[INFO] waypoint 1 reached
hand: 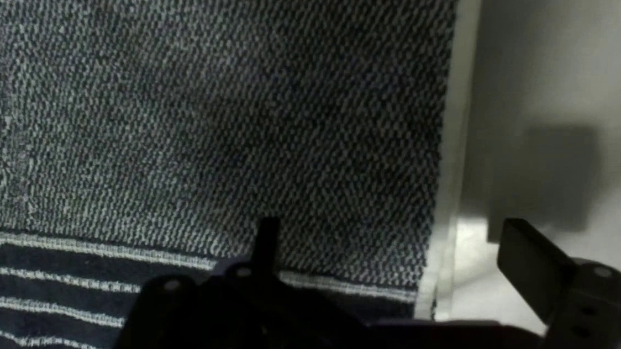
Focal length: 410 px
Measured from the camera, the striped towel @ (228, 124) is 176 mm away.
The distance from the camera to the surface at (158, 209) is 188 mm.
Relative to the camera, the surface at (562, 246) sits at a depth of 170 mm.
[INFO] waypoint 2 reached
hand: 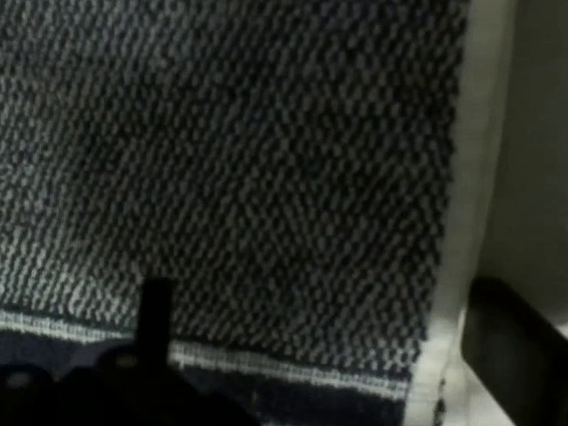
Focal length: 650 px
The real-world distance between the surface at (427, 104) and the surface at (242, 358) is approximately 80 mm.
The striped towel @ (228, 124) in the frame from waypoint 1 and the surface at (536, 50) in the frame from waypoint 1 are 127 mm apart.
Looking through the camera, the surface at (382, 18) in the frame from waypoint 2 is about 149 mm away.
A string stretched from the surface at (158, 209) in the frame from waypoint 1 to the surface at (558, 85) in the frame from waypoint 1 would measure 177 mm.
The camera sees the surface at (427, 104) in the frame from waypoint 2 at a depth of 152 mm.
